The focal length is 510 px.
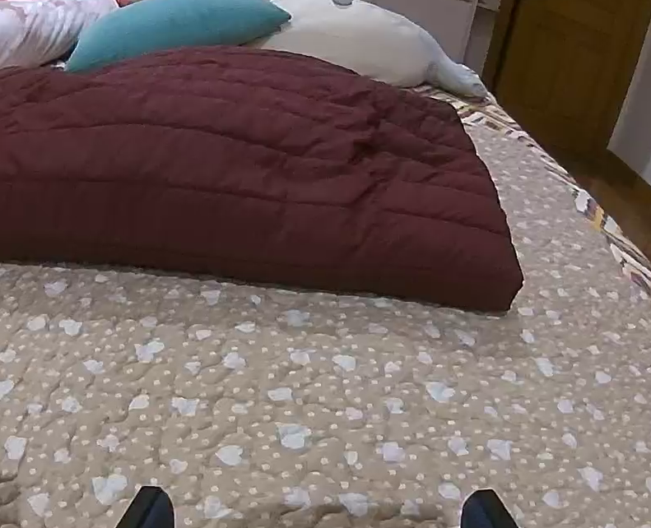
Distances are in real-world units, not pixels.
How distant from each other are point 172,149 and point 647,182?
3039 mm

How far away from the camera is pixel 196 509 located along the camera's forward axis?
0.197 meters

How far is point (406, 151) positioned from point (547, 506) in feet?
0.988

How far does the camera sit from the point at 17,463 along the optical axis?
0.648 ft

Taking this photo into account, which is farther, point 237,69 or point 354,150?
point 237,69

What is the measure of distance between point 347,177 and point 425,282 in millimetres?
93

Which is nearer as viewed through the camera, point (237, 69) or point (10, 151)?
point (10, 151)

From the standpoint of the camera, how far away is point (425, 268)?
1.097 ft

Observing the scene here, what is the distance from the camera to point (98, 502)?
190 mm

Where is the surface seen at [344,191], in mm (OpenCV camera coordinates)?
(13, -50, 343)

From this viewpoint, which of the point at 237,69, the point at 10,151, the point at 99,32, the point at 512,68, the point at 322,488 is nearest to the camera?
the point at 322,488

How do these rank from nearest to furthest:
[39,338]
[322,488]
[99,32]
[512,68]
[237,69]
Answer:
[322,488] < [39,338] < [237,69] < [99,32] < [512,68]

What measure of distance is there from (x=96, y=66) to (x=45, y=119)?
0.580 m

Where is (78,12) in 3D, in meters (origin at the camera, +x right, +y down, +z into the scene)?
(-0.591, -0.652, 1.037)

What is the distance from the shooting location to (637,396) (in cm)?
30.6

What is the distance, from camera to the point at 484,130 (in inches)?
33.56

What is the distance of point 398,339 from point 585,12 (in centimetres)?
306.3

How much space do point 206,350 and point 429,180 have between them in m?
0.217

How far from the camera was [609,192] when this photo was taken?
2.522 meters

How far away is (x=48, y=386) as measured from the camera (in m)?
0.244

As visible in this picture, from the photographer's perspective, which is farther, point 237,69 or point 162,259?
point 237,69

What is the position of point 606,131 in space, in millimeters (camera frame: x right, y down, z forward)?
(1818, -951, 2889)

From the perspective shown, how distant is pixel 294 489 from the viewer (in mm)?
214
